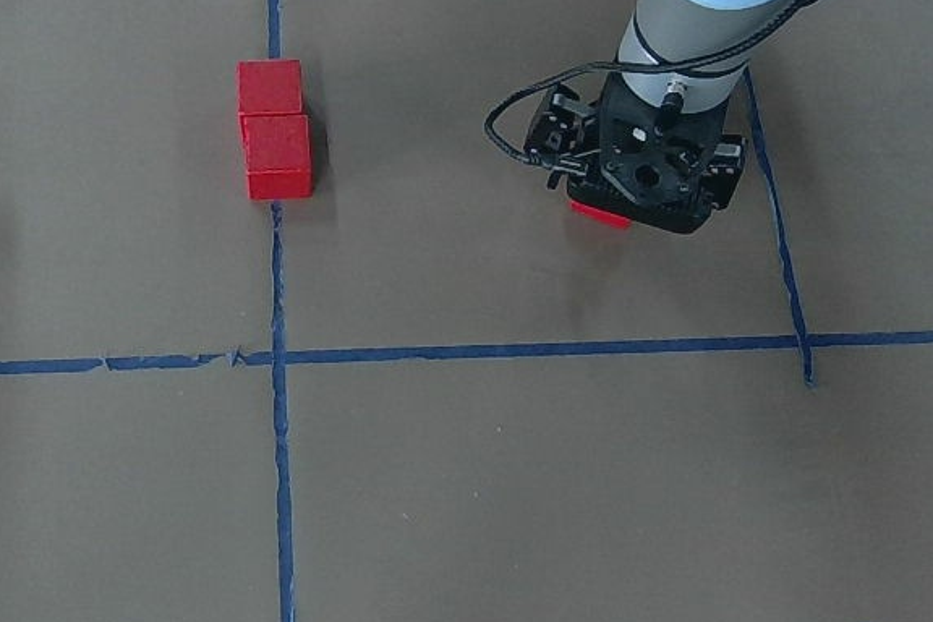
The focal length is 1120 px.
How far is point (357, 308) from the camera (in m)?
0.851
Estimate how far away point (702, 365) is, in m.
0.845
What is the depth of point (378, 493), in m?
0.799
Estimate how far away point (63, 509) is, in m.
0.784
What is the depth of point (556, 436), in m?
0.817
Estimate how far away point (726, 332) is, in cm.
85.8
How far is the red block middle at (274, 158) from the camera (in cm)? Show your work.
True size ≈ 6.5 cm
Edges: (274, 115), (274, 200)
Size in the image = 200 − 115 = 85 px
Depth = focal length × true size ÷ size in the image = 1120 × 6.5 ÷ 85 = 85.6 cm
